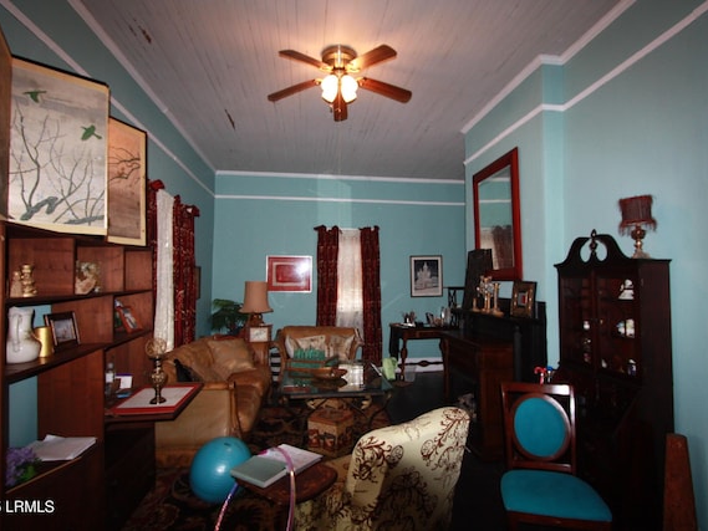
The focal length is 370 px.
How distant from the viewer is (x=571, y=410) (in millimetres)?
2269

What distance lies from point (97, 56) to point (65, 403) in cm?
256

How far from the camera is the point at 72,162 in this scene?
2.23m

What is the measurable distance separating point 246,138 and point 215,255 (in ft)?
7.76

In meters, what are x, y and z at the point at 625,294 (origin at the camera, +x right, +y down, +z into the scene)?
(1.74, 0.18, 2.37)

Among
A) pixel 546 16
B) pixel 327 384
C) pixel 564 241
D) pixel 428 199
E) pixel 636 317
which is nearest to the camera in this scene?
pixel 636 317

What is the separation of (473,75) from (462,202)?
396 centimetres

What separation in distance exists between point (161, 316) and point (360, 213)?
155 inches

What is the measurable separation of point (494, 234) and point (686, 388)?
7.06 feet

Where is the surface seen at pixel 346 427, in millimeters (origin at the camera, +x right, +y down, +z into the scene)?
(-65, 1384, 3151)

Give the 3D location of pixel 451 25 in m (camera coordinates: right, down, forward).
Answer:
(0.74, -1.84, 2.83)

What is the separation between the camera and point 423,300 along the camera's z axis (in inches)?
278

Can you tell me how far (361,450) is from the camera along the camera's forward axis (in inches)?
59.6

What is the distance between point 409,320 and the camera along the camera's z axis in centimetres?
653

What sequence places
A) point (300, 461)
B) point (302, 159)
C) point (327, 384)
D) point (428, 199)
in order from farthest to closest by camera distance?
point (428, 199) > point (302, 159) > point (327, 384) > point (300, 461)

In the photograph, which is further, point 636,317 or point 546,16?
point 546,16

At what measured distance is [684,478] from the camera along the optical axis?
201cm

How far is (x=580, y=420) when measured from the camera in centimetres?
253

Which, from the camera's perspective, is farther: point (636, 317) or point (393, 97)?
point (393, 97)

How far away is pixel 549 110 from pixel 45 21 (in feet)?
12.4

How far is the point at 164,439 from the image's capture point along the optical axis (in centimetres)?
311

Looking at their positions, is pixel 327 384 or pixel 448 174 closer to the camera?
pixel 327 384

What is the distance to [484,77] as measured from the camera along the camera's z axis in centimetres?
357
